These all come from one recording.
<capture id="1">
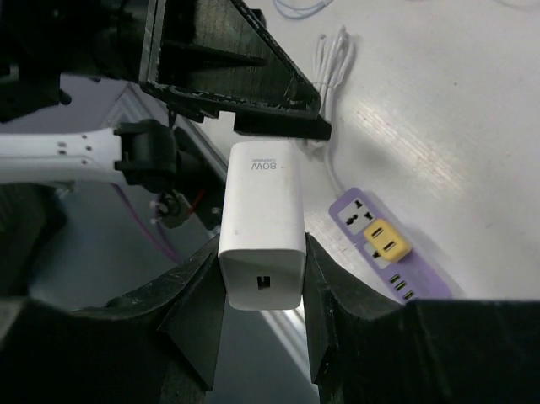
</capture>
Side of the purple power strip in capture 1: right.
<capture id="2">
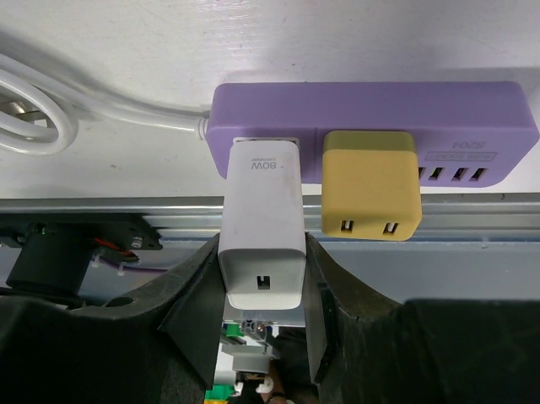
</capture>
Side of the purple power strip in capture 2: right.
